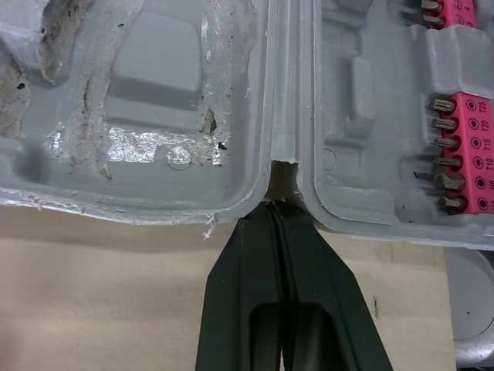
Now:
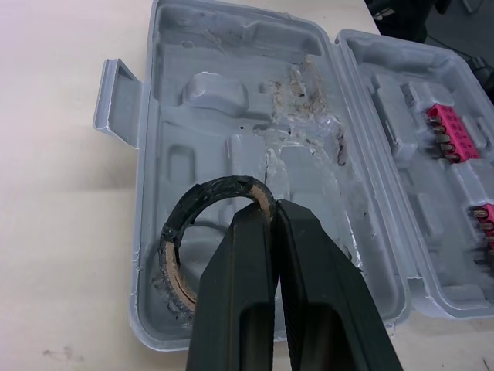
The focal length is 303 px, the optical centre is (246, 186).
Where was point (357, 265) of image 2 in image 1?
[221, 140]
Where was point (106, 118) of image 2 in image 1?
out of view
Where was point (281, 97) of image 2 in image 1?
out of view
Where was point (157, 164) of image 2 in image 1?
out of view
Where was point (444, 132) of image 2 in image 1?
out of view
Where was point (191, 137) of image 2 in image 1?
out of view
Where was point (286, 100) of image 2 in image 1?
out of view
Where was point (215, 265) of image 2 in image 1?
on the gripper
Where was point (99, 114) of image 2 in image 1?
out of view
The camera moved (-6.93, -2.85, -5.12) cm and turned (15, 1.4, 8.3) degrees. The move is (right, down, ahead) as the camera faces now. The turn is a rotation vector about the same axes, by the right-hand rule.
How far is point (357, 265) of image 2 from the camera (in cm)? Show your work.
Match in image 1: (221, 140)
Lens distortion: small
With the camera's turn undone = (221, 140) rotated by (-15, -1.4, -8.3) degrees = (213, 224)
Parallax in x = 213 - 357 = -144 px
Pixels from centre = 213 - 246 = -33 px
Depth = (focal length * move right - pixels from centre * move ahead) / parallax = (303 * (-6.93) - (-33) * (-5.12)) / (-144) = (-2099.79 - 168.96) / (-144) = -2268.75 / (-144) = 15.8 cm
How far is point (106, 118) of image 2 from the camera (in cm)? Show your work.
Match in image 1: out of view, so can't triangulate
Estimated depth: about 12.6 cm
